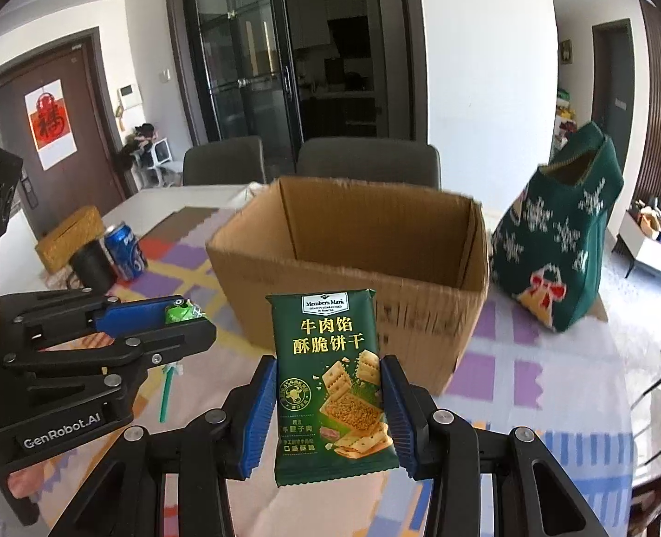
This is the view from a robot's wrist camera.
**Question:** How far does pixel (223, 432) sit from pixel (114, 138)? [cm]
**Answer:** approx. 251.6 cm

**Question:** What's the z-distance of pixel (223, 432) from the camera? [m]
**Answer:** approx. 0.067 m

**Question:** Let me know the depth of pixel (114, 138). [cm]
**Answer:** approx. 160.4 cm

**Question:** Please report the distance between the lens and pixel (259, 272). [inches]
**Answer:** approx. 9.0 in

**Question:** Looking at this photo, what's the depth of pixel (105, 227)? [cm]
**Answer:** approx. 74.6 cm

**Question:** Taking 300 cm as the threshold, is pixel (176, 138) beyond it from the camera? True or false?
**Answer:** false

